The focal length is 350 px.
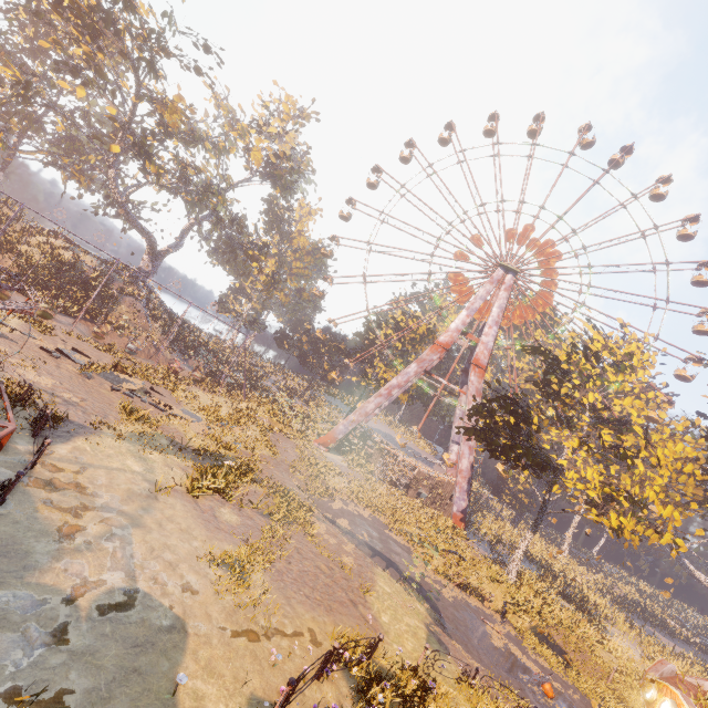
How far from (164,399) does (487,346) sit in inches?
1182

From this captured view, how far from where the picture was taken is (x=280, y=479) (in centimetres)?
2019

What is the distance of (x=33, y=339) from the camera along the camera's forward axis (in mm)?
19875

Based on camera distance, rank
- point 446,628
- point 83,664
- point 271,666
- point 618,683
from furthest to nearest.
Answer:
point 618,683
point 446,628
point 271,666
point 83,664

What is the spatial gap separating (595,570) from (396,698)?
67.2 m

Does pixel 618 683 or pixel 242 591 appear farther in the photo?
pixel 618 683

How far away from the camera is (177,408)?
2256cm

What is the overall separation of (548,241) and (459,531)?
3284cm

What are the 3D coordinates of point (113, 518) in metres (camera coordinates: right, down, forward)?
(-6.81, 4.65, 10.02)

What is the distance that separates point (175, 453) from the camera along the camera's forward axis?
1548 cm

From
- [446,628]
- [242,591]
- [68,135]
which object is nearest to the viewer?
[242,591]

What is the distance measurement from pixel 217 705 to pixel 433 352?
33113 mm

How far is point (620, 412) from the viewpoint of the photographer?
52.9 metres

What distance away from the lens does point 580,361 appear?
25516 mm

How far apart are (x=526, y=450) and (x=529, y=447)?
543 mm

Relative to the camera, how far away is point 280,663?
27.7 ft

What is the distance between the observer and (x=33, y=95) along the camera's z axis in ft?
89.1

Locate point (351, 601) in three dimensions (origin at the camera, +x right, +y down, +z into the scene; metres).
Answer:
(-0.10, 8.76, 12.55)

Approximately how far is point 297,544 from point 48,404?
35.6 feet

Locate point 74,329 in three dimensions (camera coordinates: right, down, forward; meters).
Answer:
(-20.96, -1.87, 26.56)

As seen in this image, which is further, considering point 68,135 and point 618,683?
point 68,135

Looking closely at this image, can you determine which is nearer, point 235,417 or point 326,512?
point 326,512

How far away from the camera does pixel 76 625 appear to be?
6723 millimetres
